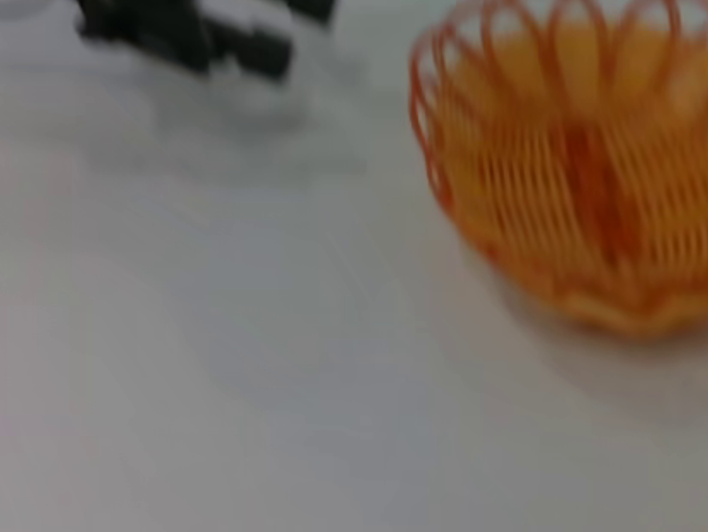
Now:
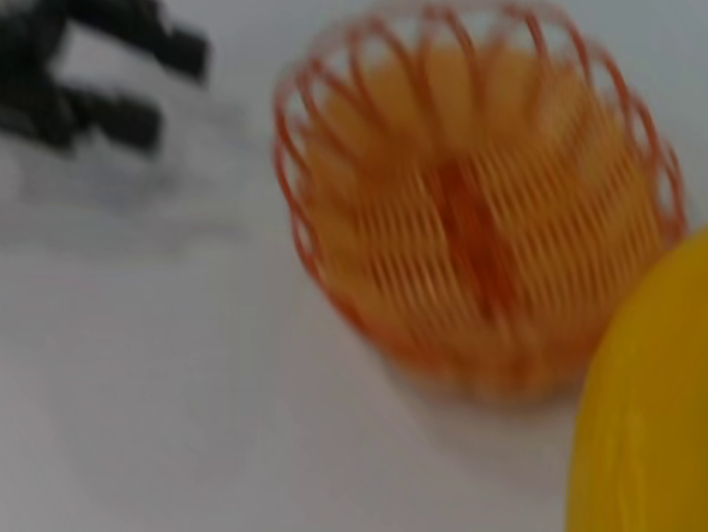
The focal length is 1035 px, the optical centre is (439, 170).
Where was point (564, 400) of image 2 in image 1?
[686, 351]
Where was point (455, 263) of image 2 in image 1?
[578, 216]
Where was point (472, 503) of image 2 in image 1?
[589, 435]
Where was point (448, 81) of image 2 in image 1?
[580, 48]
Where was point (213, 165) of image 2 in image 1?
[341, 113]
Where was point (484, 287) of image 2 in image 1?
[607, 240]
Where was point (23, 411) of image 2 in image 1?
[152, 311]
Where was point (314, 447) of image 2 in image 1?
[433, 369]
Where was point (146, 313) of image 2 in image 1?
[272, 236]
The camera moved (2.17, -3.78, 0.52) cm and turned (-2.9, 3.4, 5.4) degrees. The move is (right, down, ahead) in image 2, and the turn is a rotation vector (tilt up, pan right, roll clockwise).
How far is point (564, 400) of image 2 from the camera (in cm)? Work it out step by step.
Match in image 1: (686, 351)
Lens distortion: small
Without the rotation = (686, 351) rotated by (2.9, -3.4, -5.4) degrees = (634, 275)
Shift in y = 275 - 400 = -125 px
Pixels from centre = 275 - 170 = 105 px
Depth = (focal length · move down - pixels from centre · move ahead) / shift = (1035 · (-3.78) - 105 · 0.52) / (-125) = (-3912.3 - 54.6) / (-125) = -3966.9 / (-125) = 31.7 cm
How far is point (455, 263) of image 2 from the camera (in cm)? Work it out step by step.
Match in image 1: (578, 216)
Lens distortion: small
Without the rotation = (578, 216) rotated by (2.9, -3.4, -5.4) degrees = (517, 153)
Shift in y = 153 - 263 = -110 px
Pixels from centre = 153 - 170 = -17 px
Depth = (focal length · move down - pixels from centre · move ahead) / shift = (1035 · (-3.78) - (-17) · 0.52) / (-110) = (-3912.3 - (-8.84)) / (-110) = -3903.46 / (-110) = 35.5 cm
